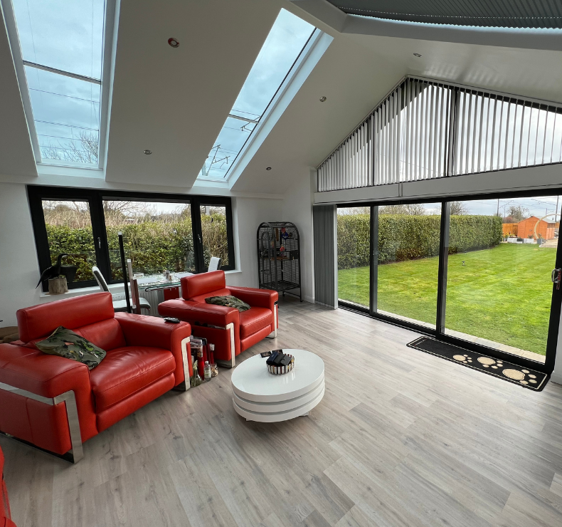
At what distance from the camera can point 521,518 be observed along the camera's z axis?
1.55m

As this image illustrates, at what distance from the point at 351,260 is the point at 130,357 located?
377 cm

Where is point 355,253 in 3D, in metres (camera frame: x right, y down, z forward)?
(1.29, -0.17, 5.01)

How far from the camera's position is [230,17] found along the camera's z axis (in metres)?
2.38

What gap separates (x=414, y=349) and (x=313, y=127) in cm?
330

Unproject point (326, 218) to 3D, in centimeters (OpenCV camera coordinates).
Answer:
(82, -79, 513)

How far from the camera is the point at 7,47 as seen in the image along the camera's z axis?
2.23 metres

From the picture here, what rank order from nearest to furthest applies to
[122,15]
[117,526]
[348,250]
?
[117,526] → [122,15] → [348,250]

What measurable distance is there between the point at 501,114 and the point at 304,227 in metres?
3.33

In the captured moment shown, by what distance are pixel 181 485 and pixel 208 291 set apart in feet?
7.82

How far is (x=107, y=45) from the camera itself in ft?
8.29

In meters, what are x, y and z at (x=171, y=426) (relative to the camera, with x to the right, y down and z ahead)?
(-0.88, 1.31, 2.32)

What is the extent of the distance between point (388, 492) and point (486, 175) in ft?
9.94

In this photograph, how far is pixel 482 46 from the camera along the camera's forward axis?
7.29 feet

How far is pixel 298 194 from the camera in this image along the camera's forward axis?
18.6 feet

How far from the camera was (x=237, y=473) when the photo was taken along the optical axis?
74.0 inches

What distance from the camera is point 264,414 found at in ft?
7.14

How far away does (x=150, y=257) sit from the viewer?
16.0 ft

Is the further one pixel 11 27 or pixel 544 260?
pixel 544 260

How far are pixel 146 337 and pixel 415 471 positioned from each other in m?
2.40

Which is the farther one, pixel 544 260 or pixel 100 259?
pixel 100 259

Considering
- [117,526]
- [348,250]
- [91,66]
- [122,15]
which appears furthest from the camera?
[348,250]

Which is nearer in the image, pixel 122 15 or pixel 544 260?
pixel 122 15
